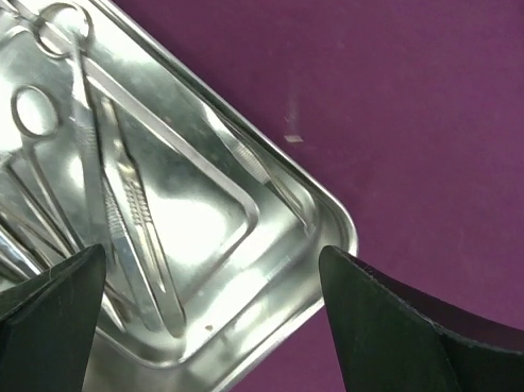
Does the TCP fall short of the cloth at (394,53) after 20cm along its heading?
no
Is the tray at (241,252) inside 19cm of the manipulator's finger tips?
yes
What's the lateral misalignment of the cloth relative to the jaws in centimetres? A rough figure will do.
right by 8
